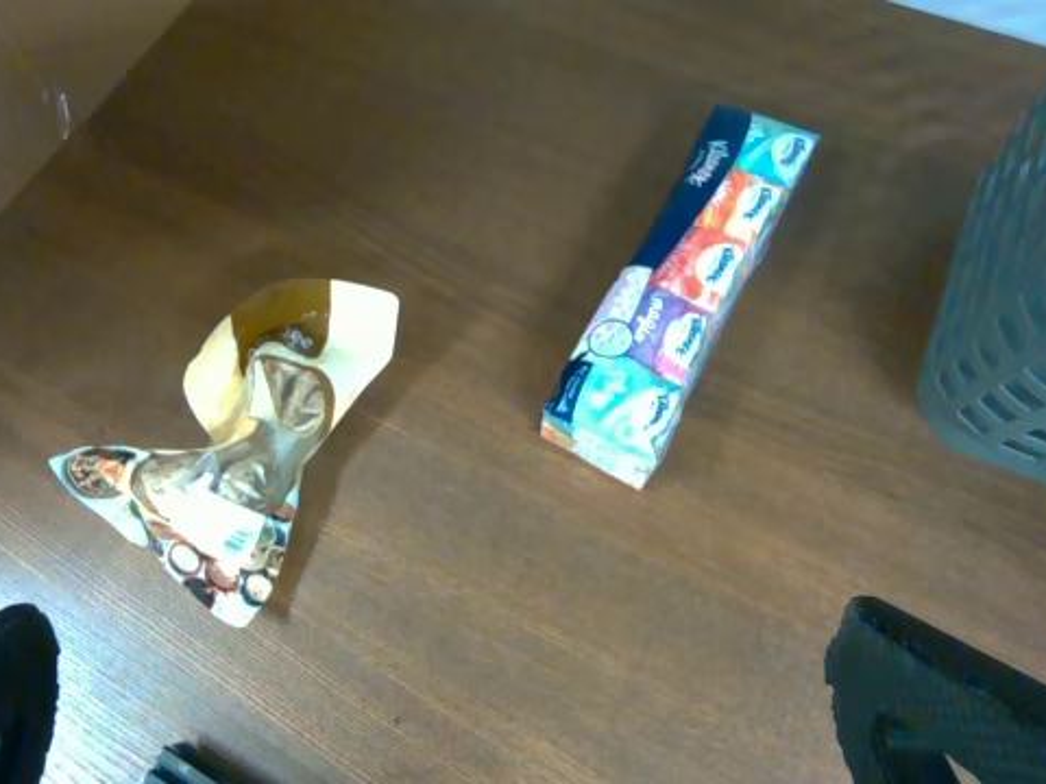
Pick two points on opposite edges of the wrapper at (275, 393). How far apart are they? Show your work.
Physical span ≈ 19.8 cm
Edges: (146, 545), (365, 289)
Span in the image = sqrt((365 - 146)^2 + (545 - 289)^2) = 337 px
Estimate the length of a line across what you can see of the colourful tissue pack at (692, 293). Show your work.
Physical span ≈ 6.7 cm
Edges: (631, 263), (729, 312)
Span in the image = sqrt((729 - 631)^2 + (312 - 263)^2) = 110 px
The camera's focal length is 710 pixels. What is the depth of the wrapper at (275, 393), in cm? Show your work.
Depth = focal length * physical span / span in the image = 710 * 19.8 / 337 = 41.7 cm
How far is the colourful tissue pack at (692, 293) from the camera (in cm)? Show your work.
Depth = focal length * physical span / span in the image = 710 * 6.7 / 110 = 43.2 cm
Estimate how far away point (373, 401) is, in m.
0.47
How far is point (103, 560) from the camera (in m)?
0.44
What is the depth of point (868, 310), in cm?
48.1
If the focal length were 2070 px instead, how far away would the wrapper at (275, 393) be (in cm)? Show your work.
Depth = focal length * physical span / span in the image = 2070 * 19.8 / 337 = 121.6 cm
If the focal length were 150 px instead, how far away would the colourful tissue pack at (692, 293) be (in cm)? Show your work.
Depth = focal length * physical span / span in the image = 150 * 6.7 / 110 = 9.1 cm
